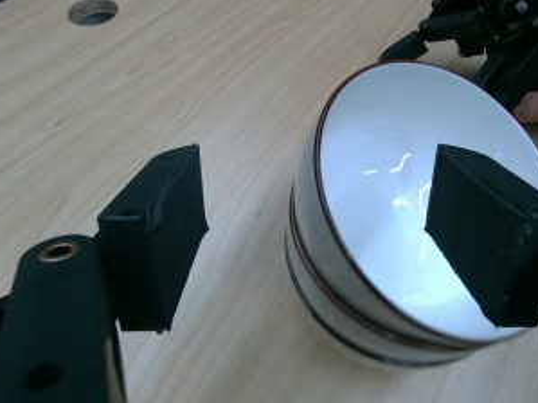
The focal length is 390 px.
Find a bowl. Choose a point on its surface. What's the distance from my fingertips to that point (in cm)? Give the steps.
Where the fingertips would meet: at (312, 170), depth: about 10.8 cm
Bowl: at (349, 290), depth: about 15.6 cm
Ahead = object depth - fingertip depth = 15.6 - 10.8 = 4.8 cm
Right of the fingertips: about 1.7 cm
Down from the fingertips: about 4.6 cm
Straight-line distance = sqrt(ahead^2 + right^2 + down^2) = sqrt(4.8^2 + 1.7^2 + 4.6^2) = 6.9 cm
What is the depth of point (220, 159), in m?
0.305
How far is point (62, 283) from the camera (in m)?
0.064
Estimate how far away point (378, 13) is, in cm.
42.2
